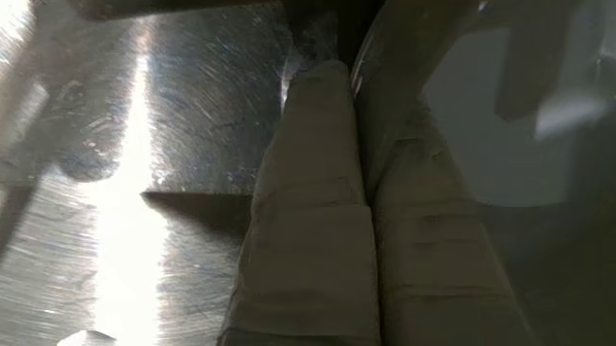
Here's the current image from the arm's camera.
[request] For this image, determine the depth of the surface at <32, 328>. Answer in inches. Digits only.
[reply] 6.6
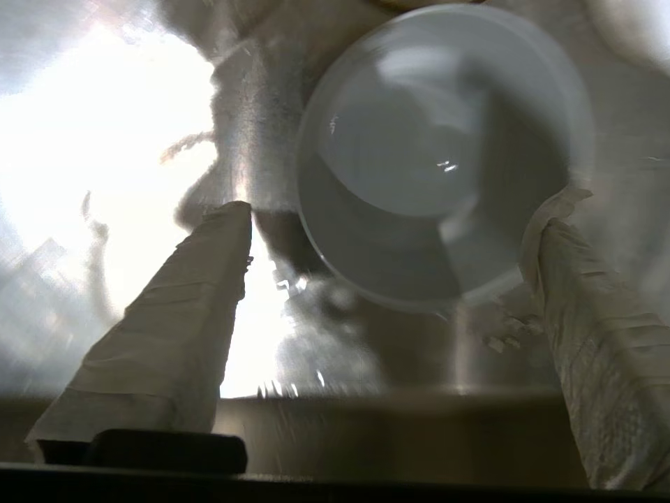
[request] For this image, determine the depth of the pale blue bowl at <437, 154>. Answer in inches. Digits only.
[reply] 9.1
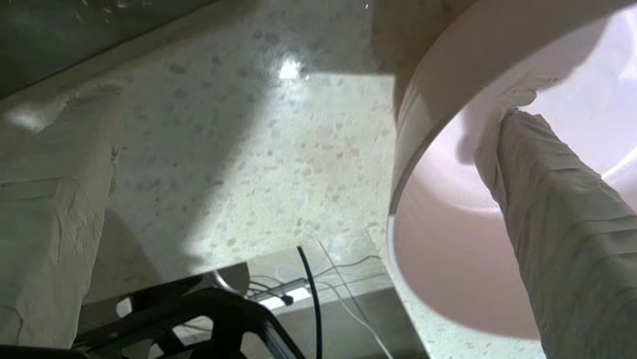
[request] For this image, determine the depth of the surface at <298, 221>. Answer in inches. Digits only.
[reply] 7.9
